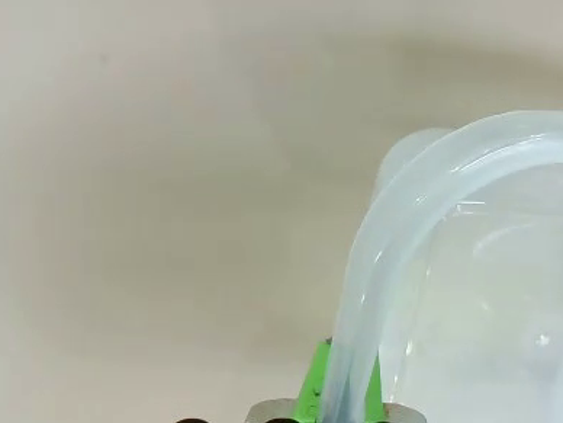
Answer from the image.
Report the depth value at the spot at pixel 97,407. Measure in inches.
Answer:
around 15.7 inches
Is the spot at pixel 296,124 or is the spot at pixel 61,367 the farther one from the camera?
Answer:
the spot at pixel 61,367
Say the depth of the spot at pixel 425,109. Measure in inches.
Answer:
around 12.3 inches
